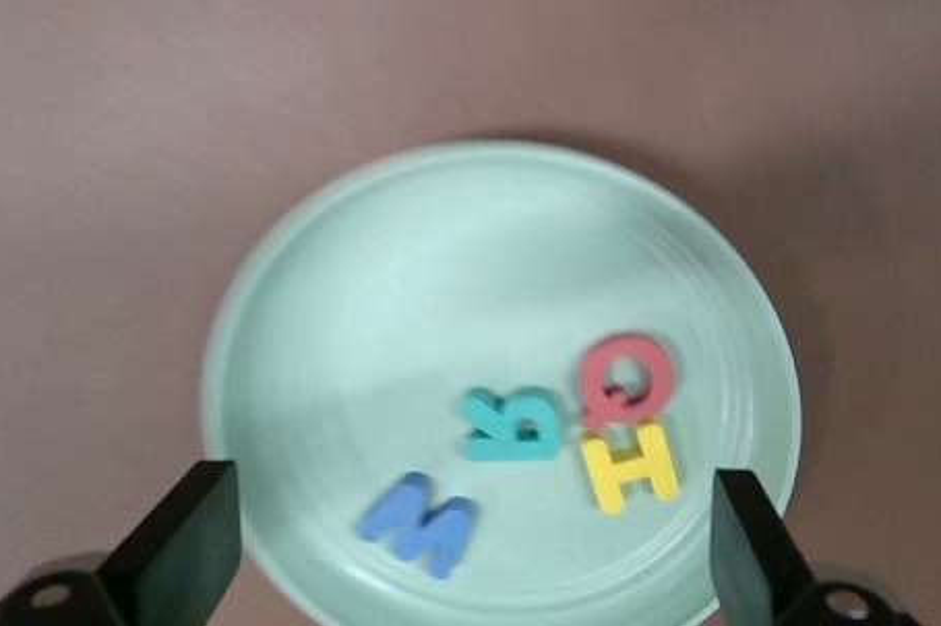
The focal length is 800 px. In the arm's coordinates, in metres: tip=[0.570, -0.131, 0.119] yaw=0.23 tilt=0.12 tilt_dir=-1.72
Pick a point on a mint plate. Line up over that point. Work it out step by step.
Mint plate: pixel (336, 321)
Spot straight below the gripper: (513, 315)
Gap right in the image ≈ -0.063 m
Gap up in the image ≈ -0.002 m
Image right, in the arm's axes = (cos(yaw), sin(yaw)) = (cos(0.23), sin(0.23)) = (0.974, 0.228)
Image up, in the arm's axes = (-sin(yaw), cos(yaw)) = (-0.228, 0.974)
Move = gap right * image right + gap up * image up = -0.063 * (0.974, 0.228) + (-0.002) * (-0.228, 0.974) = (-0.061, -0.016) m
Target = tip + move = (0.570, -0.131) + (-0.061, -0.016) = (0.509, -0.147) m
Distance to move = sqrt((-0.061)^2 + (-0.016)^2) = 0.063 m
Lined up before the move (within 0.02 m)? 0.063 >= 0.02, so no
